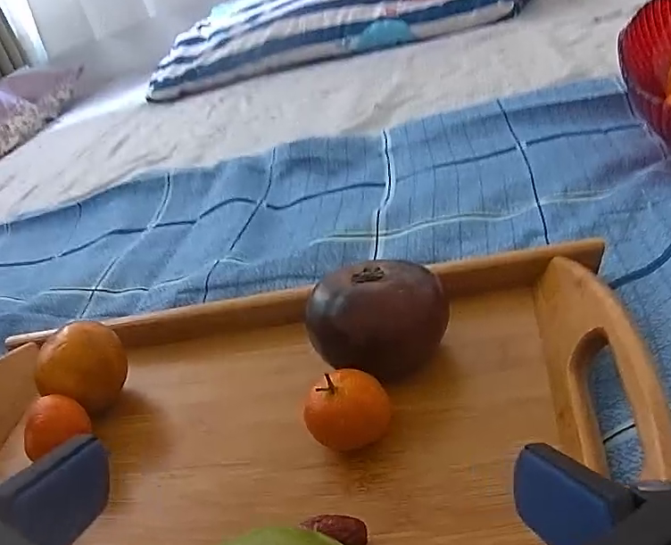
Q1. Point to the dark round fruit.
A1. 377,319

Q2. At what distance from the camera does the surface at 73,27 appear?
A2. 1624 millimeters

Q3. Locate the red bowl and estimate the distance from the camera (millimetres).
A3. 643,45, 451 millimeters

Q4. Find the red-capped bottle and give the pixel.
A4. not in frame

